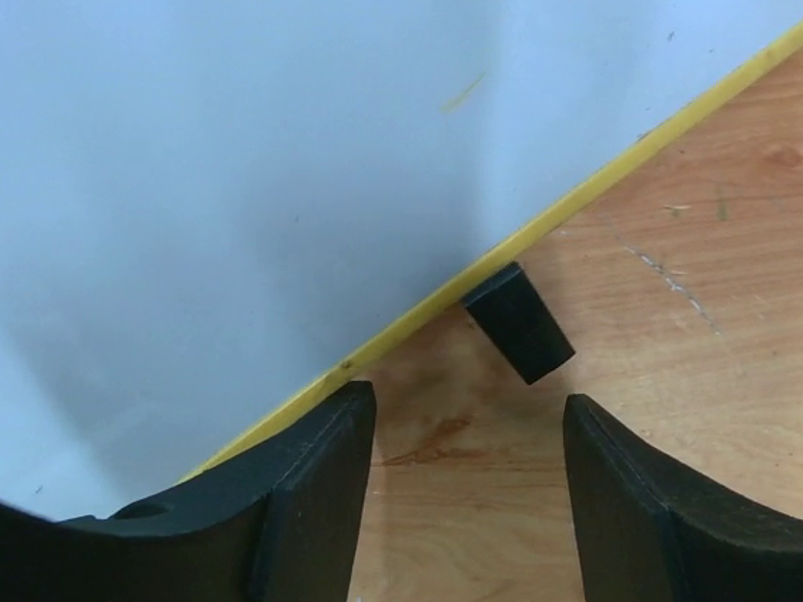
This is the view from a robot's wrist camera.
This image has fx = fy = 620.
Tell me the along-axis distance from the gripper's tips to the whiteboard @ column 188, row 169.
Roughly 4.6 cm.
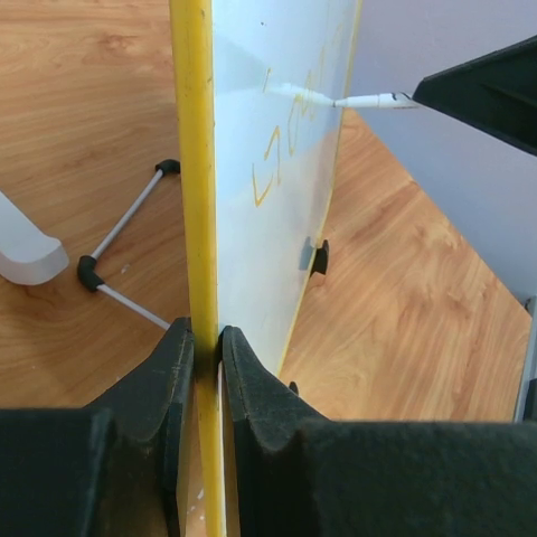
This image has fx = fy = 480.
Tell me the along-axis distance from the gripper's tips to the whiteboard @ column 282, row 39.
Roughly 5.6 cm.
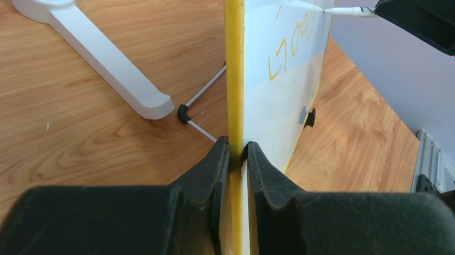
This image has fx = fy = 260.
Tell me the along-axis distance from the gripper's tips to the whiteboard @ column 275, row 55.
Roughly 3.5 cm.
